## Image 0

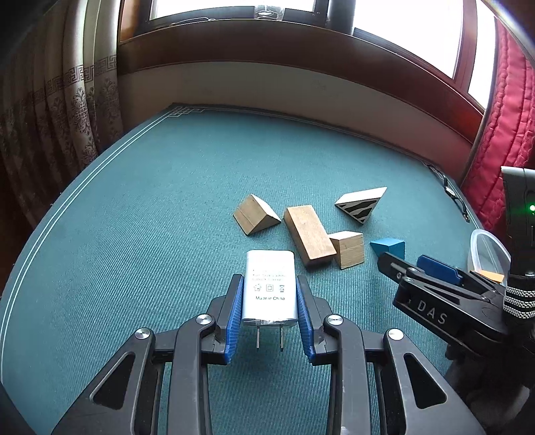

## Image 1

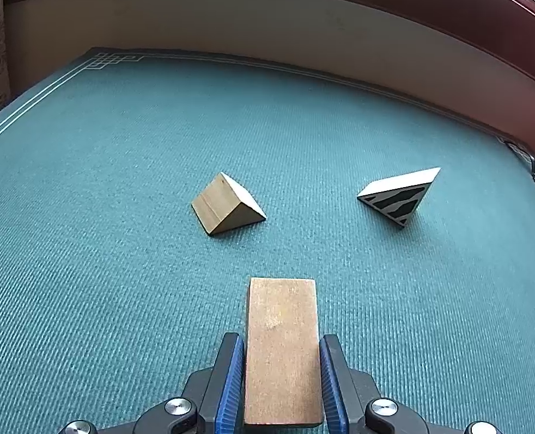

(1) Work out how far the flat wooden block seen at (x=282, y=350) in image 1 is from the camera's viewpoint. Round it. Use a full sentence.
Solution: Measured from the camera, the flat wooden block seen at (x=282, y=350) in image 1 is 11 cm away.
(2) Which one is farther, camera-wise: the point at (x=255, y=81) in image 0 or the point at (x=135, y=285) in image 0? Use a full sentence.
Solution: Depth comparison of the point at (x=255, y=81) in image 0 and the point at (x=135, y=285) in image 0: the farther is the point at (x=255, y=81) in image 0.
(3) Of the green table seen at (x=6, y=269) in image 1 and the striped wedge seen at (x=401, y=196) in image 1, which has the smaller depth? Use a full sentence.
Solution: Comparing the green table seen at (x=6, y=269) in image 1 and the striped wedge seen at (x=401, y=196) in image 1, the smaller distance from the camera belongs to the green table.
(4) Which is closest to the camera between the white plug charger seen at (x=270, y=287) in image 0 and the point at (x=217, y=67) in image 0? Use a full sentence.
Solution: Weighing the white plug charger seen at (x=270, y=287) in image 0 against the point at (x=217, y=67) in image 0 for camera distance, the nearer is the white plug charger seen at (x=270, y=287) in image 0.
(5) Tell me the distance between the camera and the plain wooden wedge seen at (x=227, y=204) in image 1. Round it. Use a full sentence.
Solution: The depth of the plain wooden wedge seen at (x=227, y=204) in image 1 is 19 cm.
